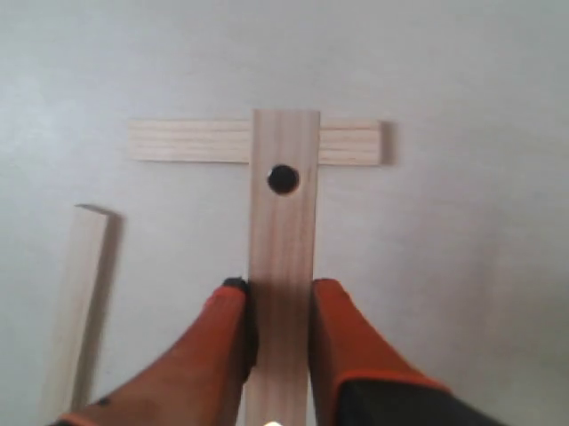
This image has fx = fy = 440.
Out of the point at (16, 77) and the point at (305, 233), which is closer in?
The point at (305, 233)
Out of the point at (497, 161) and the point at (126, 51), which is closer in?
The point at (497, 161)
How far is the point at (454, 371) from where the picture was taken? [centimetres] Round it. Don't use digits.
Seventeen centimetres
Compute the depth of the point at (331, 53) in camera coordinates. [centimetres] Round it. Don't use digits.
Eighteen centimetres
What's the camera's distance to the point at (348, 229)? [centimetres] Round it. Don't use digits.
Eighteen centimetres
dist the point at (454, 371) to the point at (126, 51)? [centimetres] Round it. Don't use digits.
Nineteen centimetres
